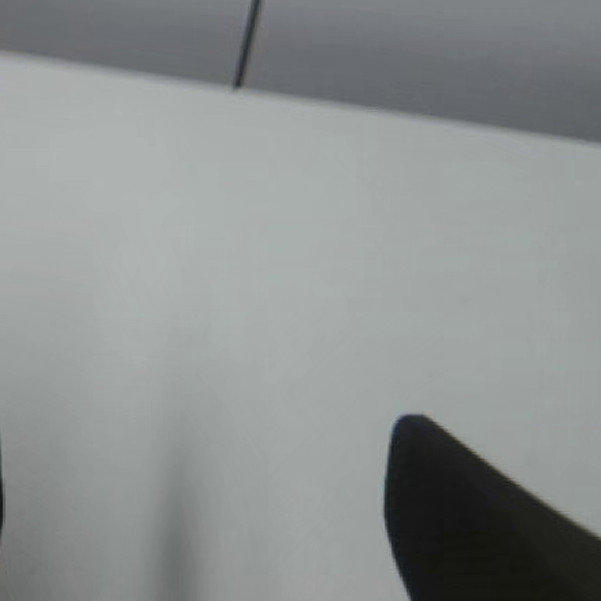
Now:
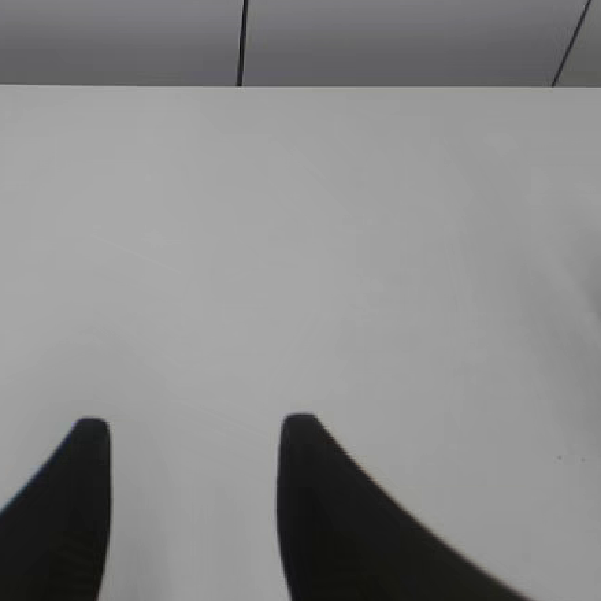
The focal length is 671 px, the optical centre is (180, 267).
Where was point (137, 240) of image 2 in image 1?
[54, 335]
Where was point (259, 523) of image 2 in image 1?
out of view
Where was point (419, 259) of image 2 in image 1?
[568, 448]
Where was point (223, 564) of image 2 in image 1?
out of view
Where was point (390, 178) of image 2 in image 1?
[508, 257]
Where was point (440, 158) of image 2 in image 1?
[583, 226]
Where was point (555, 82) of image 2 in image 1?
out of view
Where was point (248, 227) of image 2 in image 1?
[264, 333]
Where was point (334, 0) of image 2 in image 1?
out of view
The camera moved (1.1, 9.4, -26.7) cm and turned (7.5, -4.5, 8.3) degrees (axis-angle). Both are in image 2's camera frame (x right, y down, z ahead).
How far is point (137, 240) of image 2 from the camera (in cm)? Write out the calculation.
Match in image 1: (54, 335)
Lens distortion: small
Without the rotation = (54, 335) rotated by (-7.5, 4.5, -8.3) degrees = (123, 438)
Shift in y = 438 - 240 = 198 px
Pixels from centre = 438 - 267 = 171 px
Depth = (focal length * move down - pixels from centre * move ahead) / shift = (671 * 9.4 - 171 * (-26.7)) / 198 = (6307.4 - (-4565.7)) / 198 = 10873.1 / 198 = 54.9 cm
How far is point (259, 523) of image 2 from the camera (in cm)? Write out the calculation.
Match in image 1: out of view, so can't triangulate
Estimated depth: about 37.6 cm
